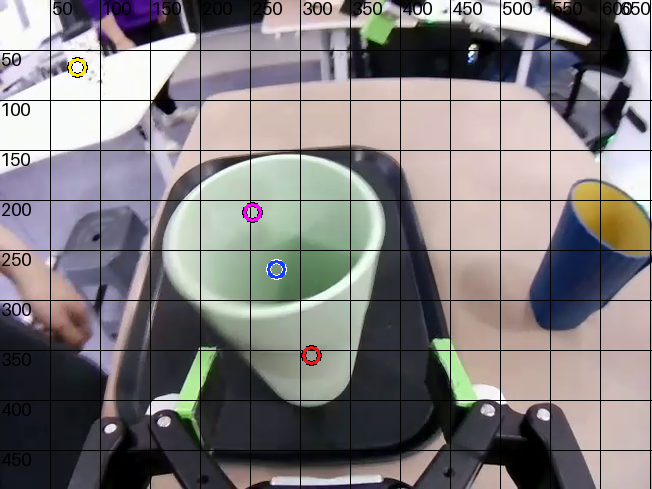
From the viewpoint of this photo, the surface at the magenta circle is one hundred eighty-two millimetres away.
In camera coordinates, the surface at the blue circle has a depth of two hundred five millimetres.
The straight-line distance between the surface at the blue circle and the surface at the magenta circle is thirty-nine millimetres.
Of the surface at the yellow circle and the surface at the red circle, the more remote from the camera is the surface at the yellow circle.
